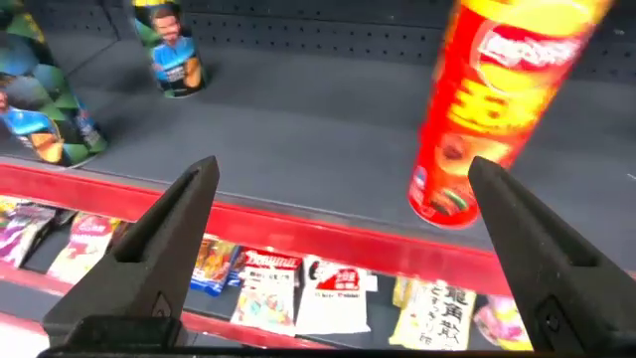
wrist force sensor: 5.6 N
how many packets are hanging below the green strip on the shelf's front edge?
The strip on the shelf's front edge is red, not green.
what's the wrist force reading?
5.6 N
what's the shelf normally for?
It's for storing and displaying products.
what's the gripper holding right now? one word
Nothing
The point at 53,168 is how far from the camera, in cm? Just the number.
33.8
